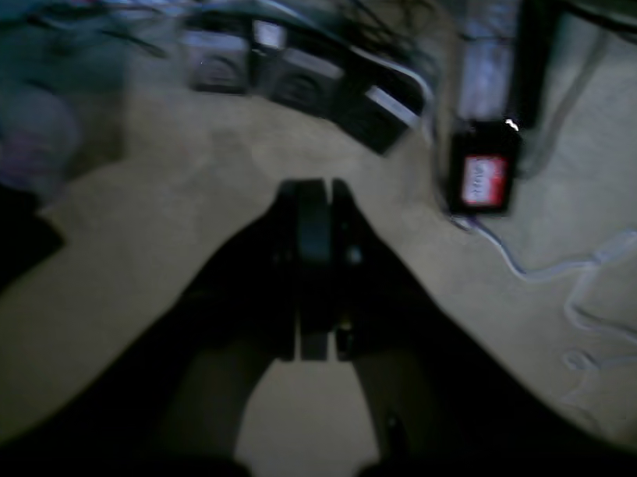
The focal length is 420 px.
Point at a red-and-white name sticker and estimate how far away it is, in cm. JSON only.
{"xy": [483, 185], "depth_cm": 63.8}
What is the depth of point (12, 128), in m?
0.60
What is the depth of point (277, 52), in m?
0.54
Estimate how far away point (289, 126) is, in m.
0.63
